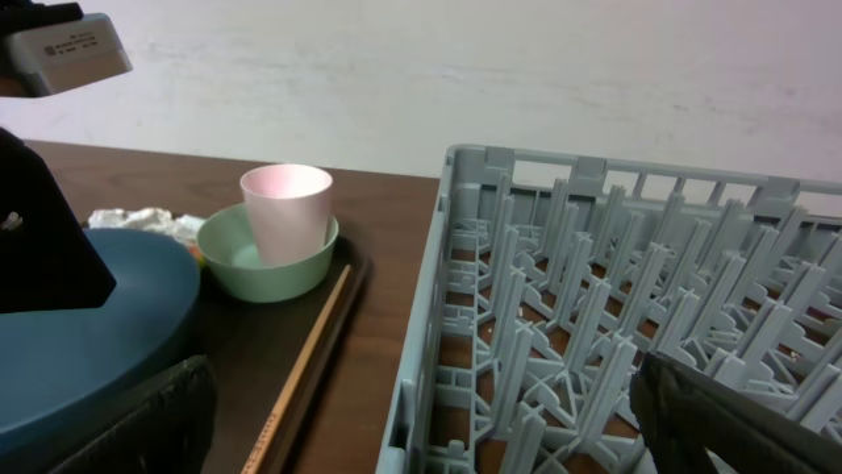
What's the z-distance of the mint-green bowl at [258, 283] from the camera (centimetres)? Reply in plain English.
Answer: Relative to the camera, the mint-green bowl at [258, 283] sits at a depth of 33.4 cm.
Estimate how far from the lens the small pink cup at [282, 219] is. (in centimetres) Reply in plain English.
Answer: The camera is separated from the small pink cup at [282, 219] by 34.1 cm.
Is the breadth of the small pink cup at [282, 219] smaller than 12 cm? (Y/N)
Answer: Y
